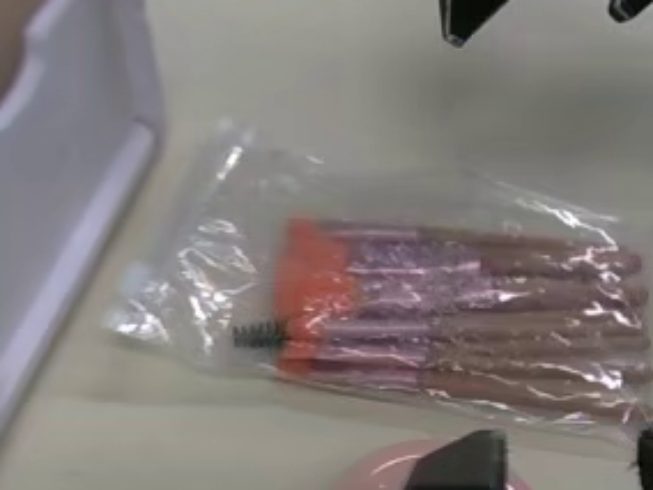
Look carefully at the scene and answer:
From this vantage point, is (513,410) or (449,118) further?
(449,118)

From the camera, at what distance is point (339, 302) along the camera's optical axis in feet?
0.87

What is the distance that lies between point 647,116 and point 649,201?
1.77 inches

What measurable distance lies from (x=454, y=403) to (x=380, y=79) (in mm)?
140

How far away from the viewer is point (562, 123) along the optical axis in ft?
1.05

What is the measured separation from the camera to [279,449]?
9.27 inches

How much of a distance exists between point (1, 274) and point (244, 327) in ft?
0.21

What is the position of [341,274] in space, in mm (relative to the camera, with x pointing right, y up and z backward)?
(5, -9, -274)

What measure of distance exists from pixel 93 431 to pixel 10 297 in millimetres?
39

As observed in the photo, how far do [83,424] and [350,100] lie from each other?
147 millimetres

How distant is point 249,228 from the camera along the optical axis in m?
0.29

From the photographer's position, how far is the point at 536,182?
0.30 meters

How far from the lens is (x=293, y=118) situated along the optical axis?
0.32 metres

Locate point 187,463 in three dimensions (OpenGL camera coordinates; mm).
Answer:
(-35, -55, -233)

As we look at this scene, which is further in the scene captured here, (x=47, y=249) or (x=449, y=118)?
(x=449, y=118)

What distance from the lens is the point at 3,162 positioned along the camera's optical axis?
0.23 metres

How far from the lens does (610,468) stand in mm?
225

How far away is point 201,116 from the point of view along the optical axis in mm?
323

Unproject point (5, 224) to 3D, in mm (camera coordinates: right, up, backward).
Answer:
(-74, 4, -232)

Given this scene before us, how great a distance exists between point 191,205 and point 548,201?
112 mm
